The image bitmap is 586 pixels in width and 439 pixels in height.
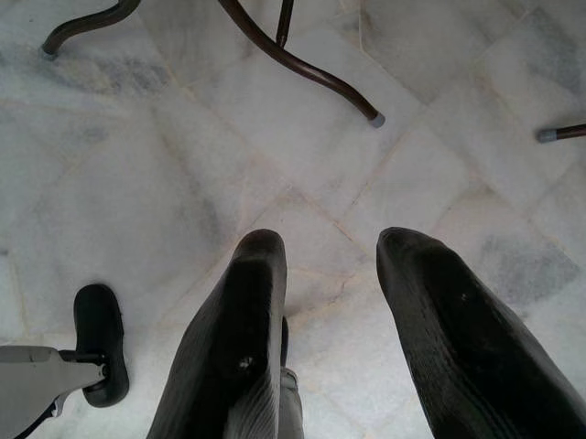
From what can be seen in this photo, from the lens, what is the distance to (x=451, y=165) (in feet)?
2.31

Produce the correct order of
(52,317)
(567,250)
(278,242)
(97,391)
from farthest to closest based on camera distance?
(567,250) → (52,317) → (97,391) → (278,242)

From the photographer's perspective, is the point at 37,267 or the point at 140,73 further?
the point at 140,73

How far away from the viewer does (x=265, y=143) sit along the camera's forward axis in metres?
0.69

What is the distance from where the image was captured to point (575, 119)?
74.1cm

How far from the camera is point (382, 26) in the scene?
74.9 centimetres

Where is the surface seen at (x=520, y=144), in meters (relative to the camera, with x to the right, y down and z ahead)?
(0.446, -0.140, 0.722)

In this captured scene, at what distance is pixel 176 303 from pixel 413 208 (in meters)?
0.46

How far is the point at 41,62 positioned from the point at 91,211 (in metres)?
0.31

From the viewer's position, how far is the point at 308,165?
68.8 cm

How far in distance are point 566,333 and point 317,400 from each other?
466mm

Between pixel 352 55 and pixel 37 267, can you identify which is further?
pixel 352 55

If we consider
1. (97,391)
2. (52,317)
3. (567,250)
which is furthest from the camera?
(567,250)

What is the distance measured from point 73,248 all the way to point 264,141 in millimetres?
387

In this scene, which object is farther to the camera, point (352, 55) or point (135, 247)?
point (352, 55)

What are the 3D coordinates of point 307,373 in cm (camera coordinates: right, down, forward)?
(2.3, 27.0, 63.0)

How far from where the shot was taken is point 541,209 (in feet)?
2.29

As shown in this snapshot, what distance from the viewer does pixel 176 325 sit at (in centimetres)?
63.3

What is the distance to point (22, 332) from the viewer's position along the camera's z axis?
2.031ft

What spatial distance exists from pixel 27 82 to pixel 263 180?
1.565 ft

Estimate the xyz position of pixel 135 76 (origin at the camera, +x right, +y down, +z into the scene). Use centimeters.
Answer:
(-30.0, -26.6, 69.8)

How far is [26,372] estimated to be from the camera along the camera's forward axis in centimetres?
39.5

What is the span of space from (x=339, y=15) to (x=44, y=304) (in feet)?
2.53
